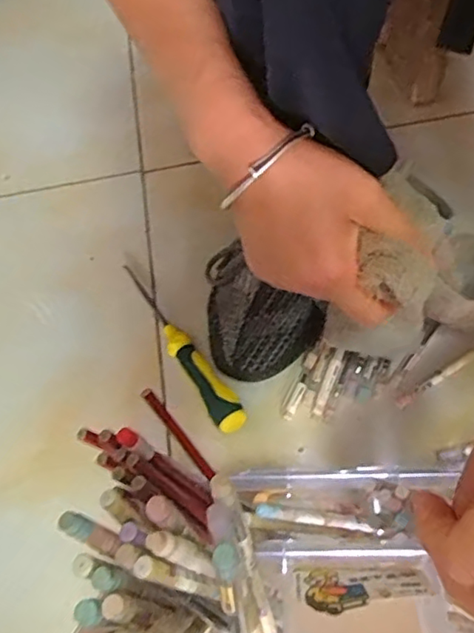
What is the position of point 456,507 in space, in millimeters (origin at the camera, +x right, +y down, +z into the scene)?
(87, 76, 227)

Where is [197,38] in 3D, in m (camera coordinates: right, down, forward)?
(-0.020, -0.141, 0.303)

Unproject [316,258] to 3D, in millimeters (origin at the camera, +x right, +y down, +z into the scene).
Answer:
(41, -30, 304)

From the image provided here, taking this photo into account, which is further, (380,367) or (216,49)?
(380,367)

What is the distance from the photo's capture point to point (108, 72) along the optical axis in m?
0.770

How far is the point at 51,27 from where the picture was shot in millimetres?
812

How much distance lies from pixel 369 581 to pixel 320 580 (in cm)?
2.4

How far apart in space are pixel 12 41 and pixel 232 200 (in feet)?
2.171

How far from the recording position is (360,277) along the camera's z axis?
1.006 feet

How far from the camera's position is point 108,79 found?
76.9cm

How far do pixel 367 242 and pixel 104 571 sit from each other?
197 millimetres

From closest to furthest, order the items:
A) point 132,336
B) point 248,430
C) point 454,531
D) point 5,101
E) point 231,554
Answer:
point 454,531 < point 231,554 < point 248,430 < point 132,336 < point 5,101

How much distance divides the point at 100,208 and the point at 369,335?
33.6 cm

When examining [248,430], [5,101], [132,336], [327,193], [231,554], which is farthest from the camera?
[5,101]

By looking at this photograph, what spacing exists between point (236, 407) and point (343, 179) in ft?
0.771

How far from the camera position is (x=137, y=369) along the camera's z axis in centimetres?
53.3

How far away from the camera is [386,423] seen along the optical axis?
478 mm

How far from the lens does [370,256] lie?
30.3 cm

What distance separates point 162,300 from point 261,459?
0.588 ft

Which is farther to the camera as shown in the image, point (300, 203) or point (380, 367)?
point (380, 367)

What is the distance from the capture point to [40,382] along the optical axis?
0.536 metres

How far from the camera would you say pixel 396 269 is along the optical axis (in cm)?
29.6

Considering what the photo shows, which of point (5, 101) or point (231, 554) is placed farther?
point (5, 101)
